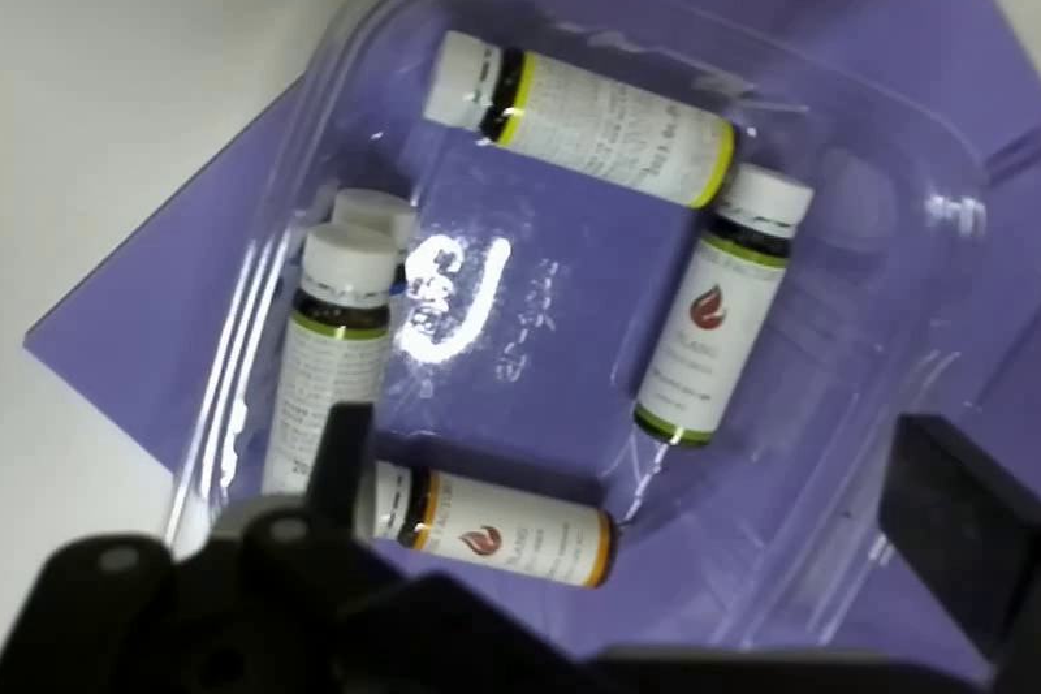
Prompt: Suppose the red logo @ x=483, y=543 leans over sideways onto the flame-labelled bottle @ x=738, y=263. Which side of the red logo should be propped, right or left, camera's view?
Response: right

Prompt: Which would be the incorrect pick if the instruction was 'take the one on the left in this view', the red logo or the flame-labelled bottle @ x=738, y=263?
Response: the flame-labelled bottle

